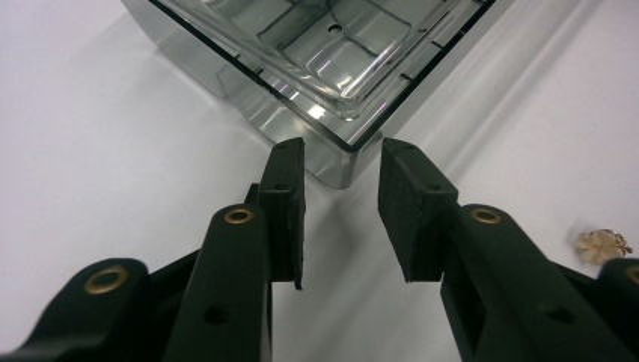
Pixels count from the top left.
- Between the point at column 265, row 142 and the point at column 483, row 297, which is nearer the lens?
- The point at column 483, row 297
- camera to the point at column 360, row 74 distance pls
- 0.147 m
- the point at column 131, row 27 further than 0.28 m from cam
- No
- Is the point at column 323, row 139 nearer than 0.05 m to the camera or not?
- No
